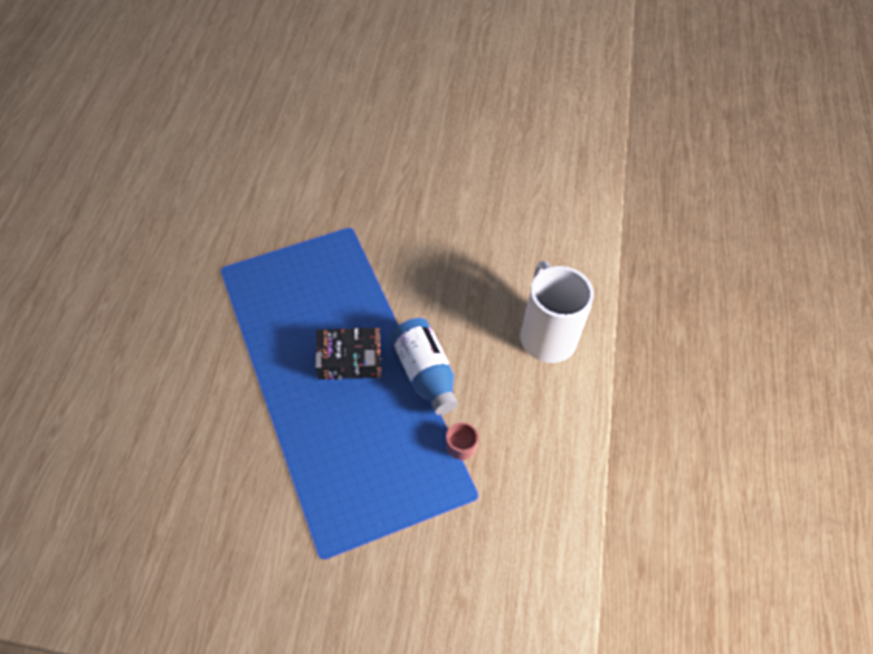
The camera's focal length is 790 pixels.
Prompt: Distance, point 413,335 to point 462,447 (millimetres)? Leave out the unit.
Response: 153

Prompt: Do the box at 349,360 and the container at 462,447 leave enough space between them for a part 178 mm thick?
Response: nope

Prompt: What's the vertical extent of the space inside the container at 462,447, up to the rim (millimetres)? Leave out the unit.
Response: 21

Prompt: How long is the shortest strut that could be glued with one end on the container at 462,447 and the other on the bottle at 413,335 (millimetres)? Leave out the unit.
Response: 24

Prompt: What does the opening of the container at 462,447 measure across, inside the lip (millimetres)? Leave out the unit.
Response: 34

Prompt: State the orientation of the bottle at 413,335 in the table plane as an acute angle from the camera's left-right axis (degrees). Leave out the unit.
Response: 67

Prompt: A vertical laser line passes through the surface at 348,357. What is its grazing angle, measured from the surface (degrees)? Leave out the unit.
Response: 89

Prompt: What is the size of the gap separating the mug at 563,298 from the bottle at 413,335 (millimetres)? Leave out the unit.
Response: 111

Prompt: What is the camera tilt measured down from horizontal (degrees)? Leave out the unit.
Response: 58

